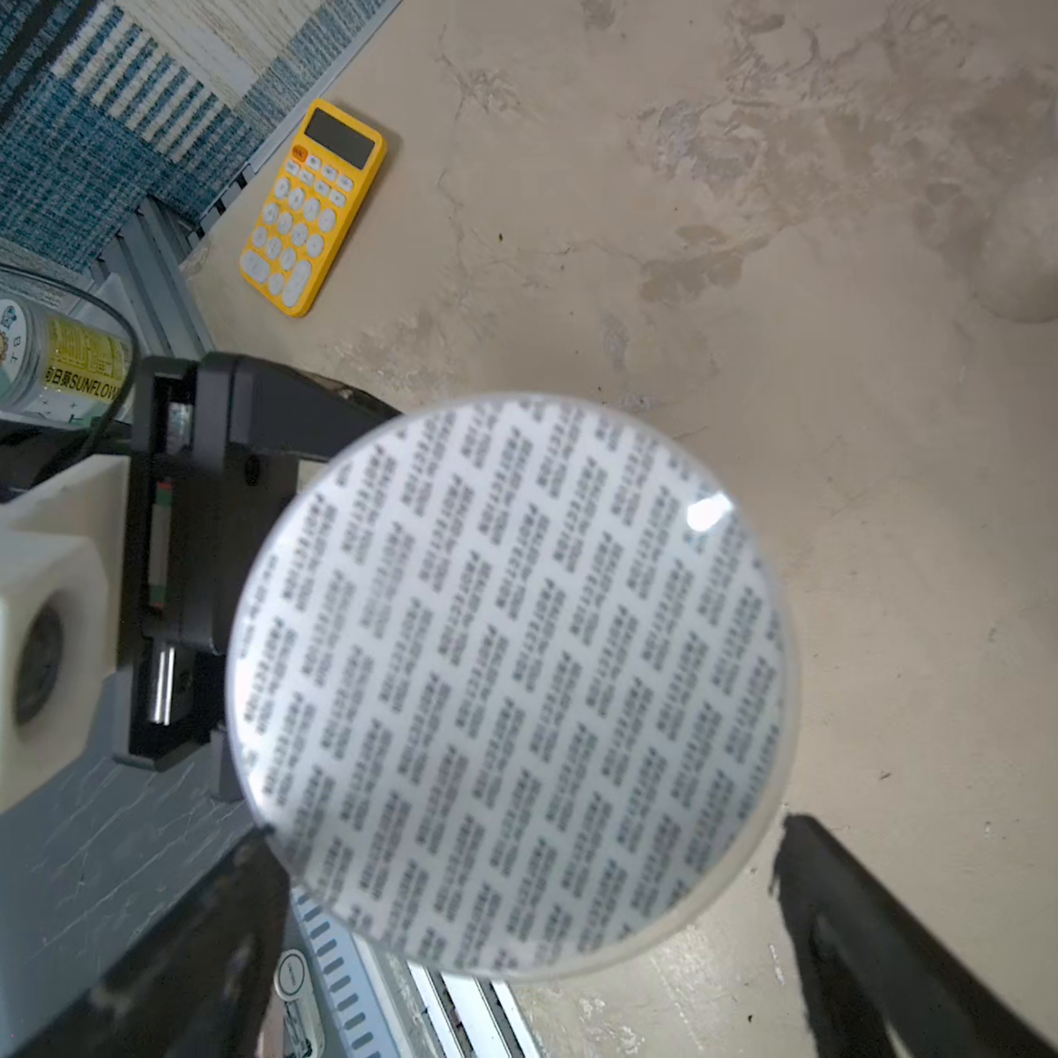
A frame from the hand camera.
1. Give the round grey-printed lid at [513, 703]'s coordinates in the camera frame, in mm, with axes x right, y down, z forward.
[-3, 25, 88]
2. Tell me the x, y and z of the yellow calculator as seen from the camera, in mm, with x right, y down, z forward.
[-148, -258, 444]
